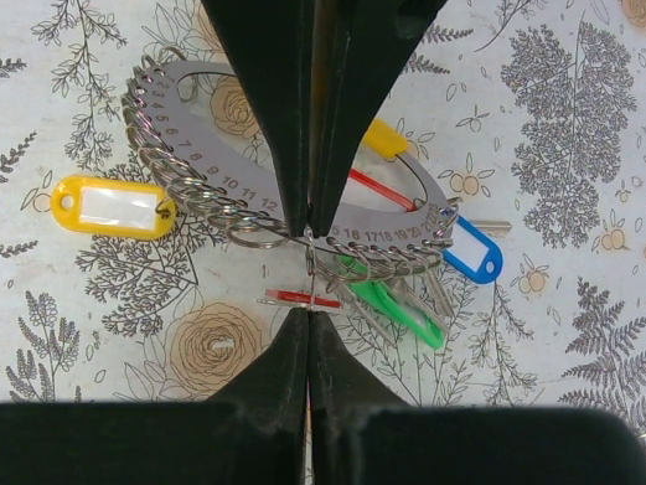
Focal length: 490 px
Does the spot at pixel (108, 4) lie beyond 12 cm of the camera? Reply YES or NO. YES.
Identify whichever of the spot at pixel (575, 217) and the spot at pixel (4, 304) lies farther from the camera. The spot at pixel (575, 217).
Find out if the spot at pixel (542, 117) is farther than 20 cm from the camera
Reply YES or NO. YES.
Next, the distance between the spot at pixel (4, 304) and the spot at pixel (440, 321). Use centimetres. 18.3 cm.
